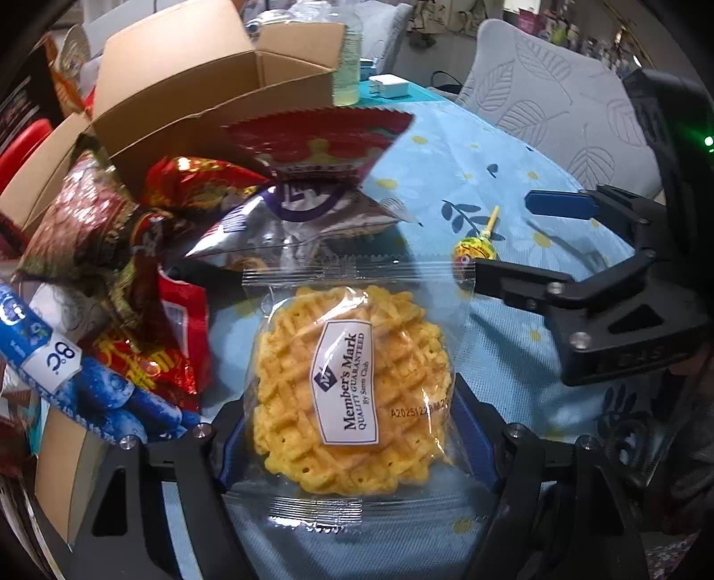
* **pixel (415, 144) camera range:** 226 mm.
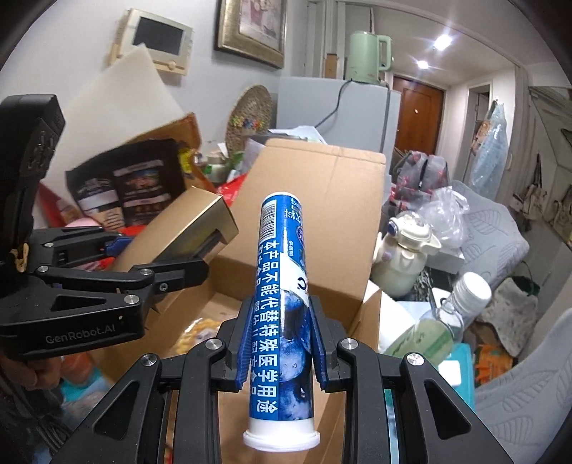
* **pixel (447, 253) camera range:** 435 mm.
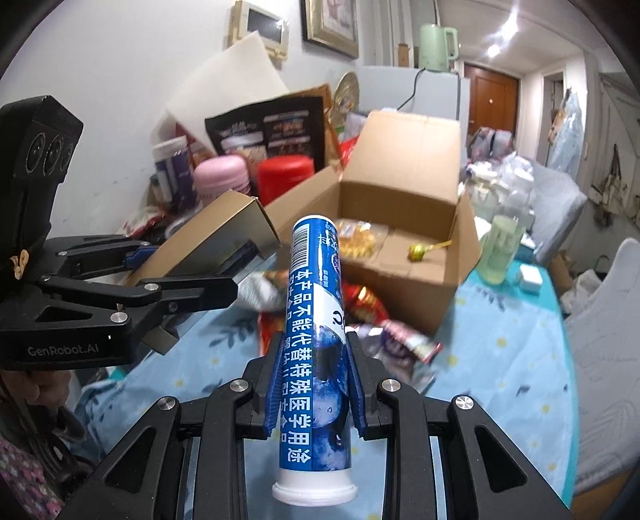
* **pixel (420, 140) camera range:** 442 mm.
